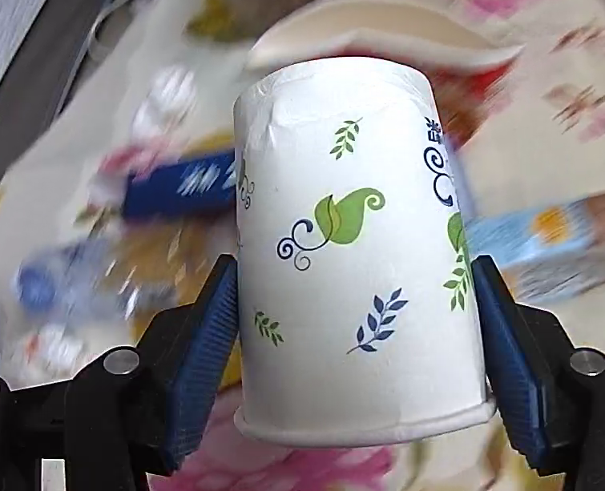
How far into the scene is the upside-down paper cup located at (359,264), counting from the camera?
approximately 99mm
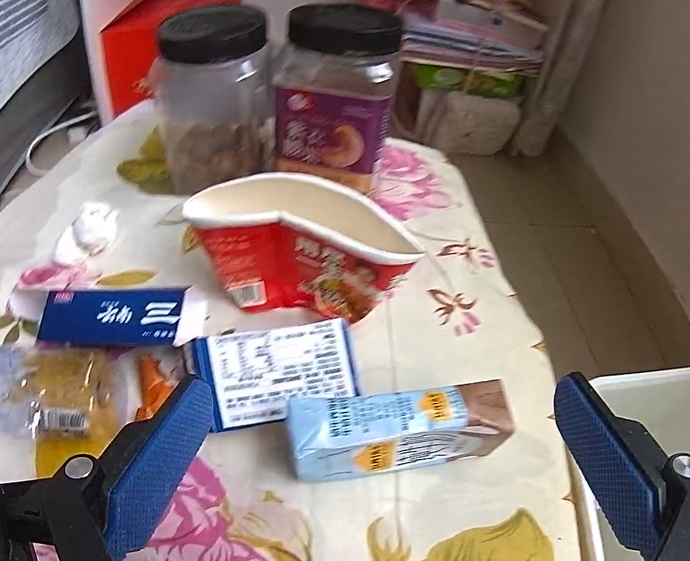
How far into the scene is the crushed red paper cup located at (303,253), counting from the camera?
approximately 269mm
